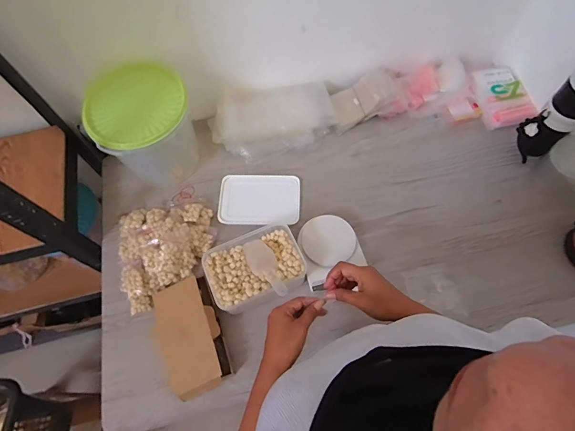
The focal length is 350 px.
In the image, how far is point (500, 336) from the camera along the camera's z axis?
0.333m

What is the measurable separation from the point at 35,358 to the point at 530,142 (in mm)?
2000

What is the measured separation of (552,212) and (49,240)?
108.6 centimetres

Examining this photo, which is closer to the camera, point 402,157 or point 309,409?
point 309,409

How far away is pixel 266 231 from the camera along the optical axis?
0.746m

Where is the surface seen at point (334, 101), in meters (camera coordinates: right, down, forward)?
(0.127, -0.305, 0.948)

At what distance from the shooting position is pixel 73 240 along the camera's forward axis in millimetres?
774

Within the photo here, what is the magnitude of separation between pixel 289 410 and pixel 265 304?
1.348 ft

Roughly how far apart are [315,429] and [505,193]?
0.780 m

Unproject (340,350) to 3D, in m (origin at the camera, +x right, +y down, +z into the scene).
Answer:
(0.056, 0.142, 0.371)

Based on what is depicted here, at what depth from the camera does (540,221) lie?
31.59 inches

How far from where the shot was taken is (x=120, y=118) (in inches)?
28.06

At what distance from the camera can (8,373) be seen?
58.36 inches

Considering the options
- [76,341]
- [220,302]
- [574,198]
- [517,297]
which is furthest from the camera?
[76,341]

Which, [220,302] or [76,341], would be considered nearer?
[220,302]

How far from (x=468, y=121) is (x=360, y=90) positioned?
0.286m

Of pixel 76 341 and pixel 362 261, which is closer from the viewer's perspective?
pixel 362 261

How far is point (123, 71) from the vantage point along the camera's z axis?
0.775m

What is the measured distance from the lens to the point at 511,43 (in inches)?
35.53

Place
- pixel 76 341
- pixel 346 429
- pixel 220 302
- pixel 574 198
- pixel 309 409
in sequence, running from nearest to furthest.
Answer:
pixel 346 429 → pixel 309 409 → pixel 220 302 → pixel 574 198 → pixel 76 341

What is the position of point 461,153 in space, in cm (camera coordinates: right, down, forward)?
(43.4, -15.5, 88.4)

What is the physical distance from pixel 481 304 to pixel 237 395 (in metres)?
0.516

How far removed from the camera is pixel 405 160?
87.7 centimetres
